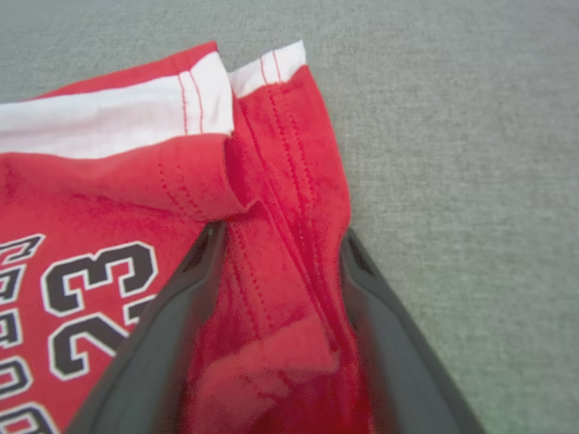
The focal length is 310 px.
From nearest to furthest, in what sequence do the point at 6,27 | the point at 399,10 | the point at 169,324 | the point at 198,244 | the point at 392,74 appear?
1. the point at 169,324
2. the point at 198,244
3. the point at 392,74
4. the point at 399,10
5. the point at 6,27

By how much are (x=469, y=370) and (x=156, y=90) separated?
12.7 centimetres

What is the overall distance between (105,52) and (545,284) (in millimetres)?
198

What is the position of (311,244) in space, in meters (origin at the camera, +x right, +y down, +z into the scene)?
(0.006, 0.008, 0.093)

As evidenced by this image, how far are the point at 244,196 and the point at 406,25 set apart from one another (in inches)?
4.28

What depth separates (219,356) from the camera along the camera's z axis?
8.2 cm

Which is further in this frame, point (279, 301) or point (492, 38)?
point (492, 38)

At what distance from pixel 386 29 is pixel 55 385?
171mm

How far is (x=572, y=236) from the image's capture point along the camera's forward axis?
90mm

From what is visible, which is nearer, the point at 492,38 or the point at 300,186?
the point at 300,186

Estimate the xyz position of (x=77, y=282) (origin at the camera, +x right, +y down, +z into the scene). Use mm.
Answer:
(-62, 19, 89)

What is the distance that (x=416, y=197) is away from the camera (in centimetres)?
9.9

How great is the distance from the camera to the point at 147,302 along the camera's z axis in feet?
0.29

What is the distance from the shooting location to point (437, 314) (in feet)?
0.28

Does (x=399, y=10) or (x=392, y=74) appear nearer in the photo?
(x=392, y=74)

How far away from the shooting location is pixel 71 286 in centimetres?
8.8

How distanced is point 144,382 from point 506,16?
18.6 centimetres

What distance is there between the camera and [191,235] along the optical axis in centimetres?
9.7

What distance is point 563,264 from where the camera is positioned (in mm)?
87

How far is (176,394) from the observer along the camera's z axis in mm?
65

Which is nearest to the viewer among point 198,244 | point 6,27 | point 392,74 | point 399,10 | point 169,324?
point 169,324

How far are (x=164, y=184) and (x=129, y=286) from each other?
0.107 feet

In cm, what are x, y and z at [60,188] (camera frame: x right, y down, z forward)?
(-7.3, -0.9, 9.6)
